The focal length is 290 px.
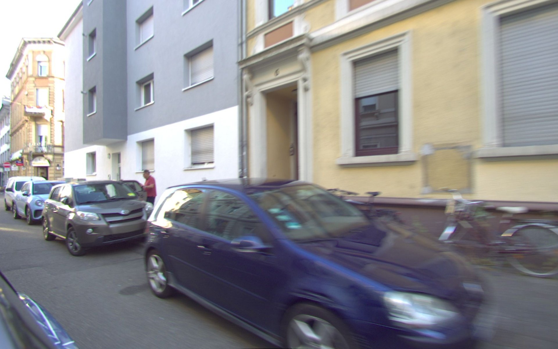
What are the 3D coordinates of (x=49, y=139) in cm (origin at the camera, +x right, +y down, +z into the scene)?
(-2442, -360, 3146)

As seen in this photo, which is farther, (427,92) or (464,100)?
(427,92)

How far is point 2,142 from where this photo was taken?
170ft

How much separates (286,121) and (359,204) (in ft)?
18.8

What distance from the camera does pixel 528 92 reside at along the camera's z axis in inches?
171

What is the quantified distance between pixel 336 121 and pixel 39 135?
123 ft

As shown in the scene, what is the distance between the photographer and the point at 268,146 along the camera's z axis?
8.07 metres

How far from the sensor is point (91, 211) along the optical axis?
5.94 m

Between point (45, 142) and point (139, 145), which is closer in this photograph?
point (139, 145)

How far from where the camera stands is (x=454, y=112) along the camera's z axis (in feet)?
15.8

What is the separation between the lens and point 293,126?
8.85 m

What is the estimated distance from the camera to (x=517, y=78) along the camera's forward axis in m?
4.43

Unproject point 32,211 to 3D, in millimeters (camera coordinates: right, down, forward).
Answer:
(-8414, 1292, 10070)

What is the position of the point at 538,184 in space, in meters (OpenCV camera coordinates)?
(3.76, 0.16, 4.13)

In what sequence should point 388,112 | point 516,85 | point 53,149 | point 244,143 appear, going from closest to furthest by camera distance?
point 516,85 → point 244,143 → point 388,112 → point 53,149

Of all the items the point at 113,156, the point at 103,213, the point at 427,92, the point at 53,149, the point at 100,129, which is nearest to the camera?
the point at 427,92

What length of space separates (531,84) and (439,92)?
3.91 ft

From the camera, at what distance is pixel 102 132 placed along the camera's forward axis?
12.9m

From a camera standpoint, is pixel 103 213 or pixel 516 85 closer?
pixel 516 85

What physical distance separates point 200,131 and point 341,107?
18.2 feet

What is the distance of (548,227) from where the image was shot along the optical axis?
3.73 metres

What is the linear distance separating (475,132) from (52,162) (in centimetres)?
3833

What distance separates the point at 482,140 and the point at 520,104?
693 mm
